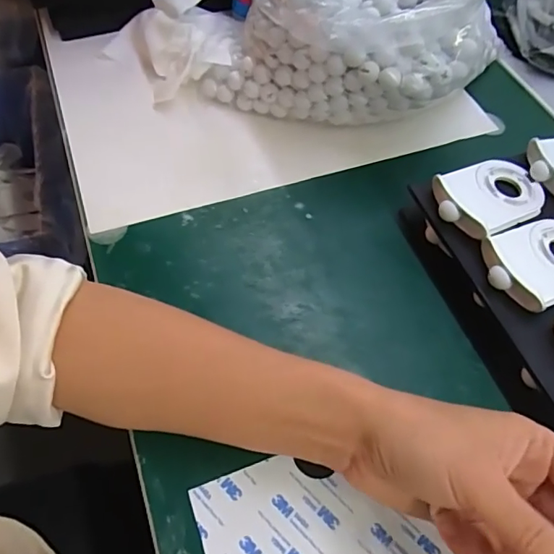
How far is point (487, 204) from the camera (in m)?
0.358
